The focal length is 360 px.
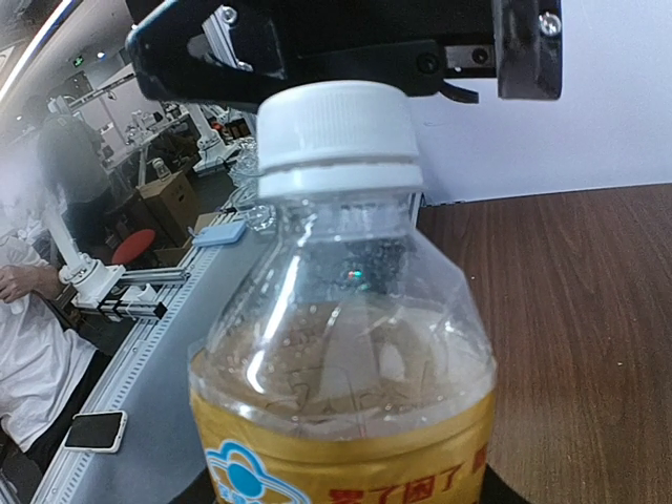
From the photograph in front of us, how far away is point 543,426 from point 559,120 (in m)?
0.503

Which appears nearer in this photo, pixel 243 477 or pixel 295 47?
pixel 243 477

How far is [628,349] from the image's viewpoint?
0.317m

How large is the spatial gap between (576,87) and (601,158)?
14.6 centimetres

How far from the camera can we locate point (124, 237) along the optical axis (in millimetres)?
2362

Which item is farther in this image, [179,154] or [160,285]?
[179,154]

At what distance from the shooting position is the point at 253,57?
0.109m

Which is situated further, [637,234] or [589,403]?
[637,234]

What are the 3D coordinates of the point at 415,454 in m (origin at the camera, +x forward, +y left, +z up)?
(0.049, -0.012, -0.032)

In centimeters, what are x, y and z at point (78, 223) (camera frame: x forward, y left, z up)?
(210.0, 191.0, 19.5)

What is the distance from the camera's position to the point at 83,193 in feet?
6.744

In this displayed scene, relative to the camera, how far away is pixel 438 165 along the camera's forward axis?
25.95 inches

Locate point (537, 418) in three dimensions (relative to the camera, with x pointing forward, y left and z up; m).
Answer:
(0.311, -0.209, -0.180)

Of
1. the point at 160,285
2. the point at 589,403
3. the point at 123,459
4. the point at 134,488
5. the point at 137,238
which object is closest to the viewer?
the point at 589,403

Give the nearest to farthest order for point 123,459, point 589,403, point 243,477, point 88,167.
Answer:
point 243,477, point 589,403, point 123,459, point 88,167

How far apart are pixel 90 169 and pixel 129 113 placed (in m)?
1.094

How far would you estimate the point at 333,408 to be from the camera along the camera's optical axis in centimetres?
5.2

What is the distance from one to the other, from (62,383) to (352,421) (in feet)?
3.273

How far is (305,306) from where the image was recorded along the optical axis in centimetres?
6.1

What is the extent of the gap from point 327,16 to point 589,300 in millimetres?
463

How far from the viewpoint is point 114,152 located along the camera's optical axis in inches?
108.87

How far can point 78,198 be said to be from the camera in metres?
2.020

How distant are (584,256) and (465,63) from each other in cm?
47.0
